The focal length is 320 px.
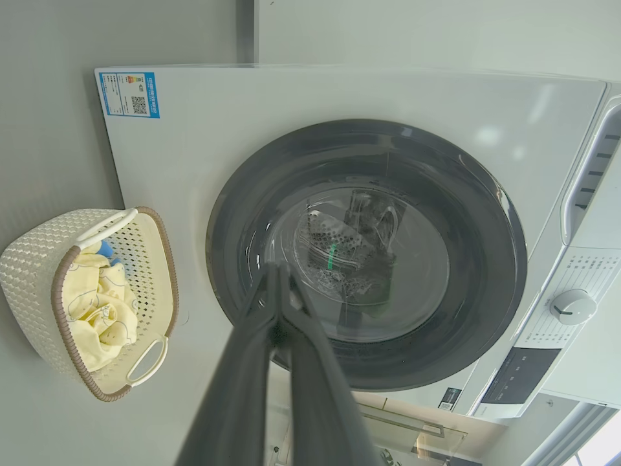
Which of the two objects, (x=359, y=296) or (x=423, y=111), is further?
(x=359, y=296)

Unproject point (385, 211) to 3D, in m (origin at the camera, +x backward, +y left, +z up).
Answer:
(-0.517, -0.116, 0.034)

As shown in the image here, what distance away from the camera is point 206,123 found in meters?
0.447

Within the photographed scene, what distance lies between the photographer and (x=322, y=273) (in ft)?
2.009

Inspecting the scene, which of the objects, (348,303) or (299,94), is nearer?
(299,94)

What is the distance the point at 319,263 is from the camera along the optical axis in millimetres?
608

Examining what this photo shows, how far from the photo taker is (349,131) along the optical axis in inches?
16.33

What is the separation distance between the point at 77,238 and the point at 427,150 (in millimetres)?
443

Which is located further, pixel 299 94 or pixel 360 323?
pixel 360 323

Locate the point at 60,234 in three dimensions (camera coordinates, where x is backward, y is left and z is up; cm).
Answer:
(-35.6, 30.7, -0.3)

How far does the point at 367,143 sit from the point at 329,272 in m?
0.273

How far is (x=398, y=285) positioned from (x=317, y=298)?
0.150 meters

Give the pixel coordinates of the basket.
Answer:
(85, 298)

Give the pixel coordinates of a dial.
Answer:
[570, 306]

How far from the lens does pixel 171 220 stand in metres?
0.536

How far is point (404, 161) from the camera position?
17.09 inches

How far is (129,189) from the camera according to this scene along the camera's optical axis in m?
0.518

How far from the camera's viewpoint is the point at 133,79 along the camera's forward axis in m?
0.425

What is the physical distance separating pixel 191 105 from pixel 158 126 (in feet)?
0.218
